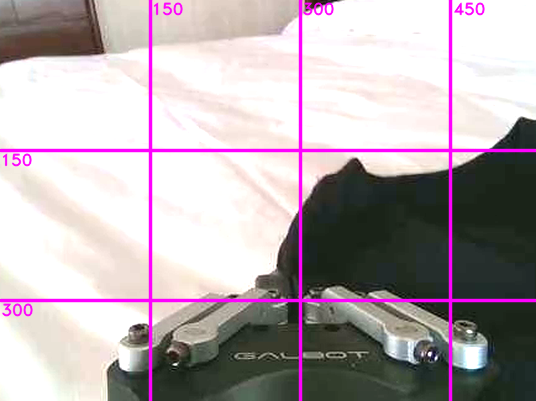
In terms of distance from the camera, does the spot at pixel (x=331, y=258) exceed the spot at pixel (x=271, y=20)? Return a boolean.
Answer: False
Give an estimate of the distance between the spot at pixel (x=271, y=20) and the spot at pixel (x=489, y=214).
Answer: 350.0 cm
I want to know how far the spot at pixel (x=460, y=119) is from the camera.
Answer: 52.4 cm
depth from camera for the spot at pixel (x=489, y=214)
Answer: 29.2 cm
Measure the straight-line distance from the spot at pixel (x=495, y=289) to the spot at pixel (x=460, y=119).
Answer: 36.6 cm
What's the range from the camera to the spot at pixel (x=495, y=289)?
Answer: 20.0 cm
